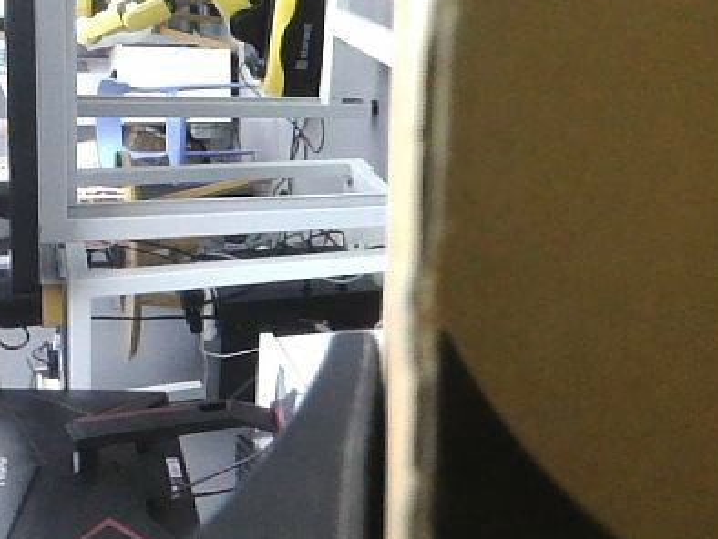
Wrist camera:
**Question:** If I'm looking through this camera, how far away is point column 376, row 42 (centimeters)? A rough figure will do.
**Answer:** The depth is 249 centimeters.

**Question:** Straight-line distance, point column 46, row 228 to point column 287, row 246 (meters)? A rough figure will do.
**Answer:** roughly 0.67 meters

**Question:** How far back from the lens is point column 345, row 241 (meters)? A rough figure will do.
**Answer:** Looks like 2.31 meters.

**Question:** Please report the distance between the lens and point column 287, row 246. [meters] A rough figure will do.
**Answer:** Approximately 2.24 meters.

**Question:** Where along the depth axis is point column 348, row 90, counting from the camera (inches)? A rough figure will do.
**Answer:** Roughly 119 inches from the viewpoint.

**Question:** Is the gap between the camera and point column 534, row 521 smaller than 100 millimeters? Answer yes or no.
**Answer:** yes

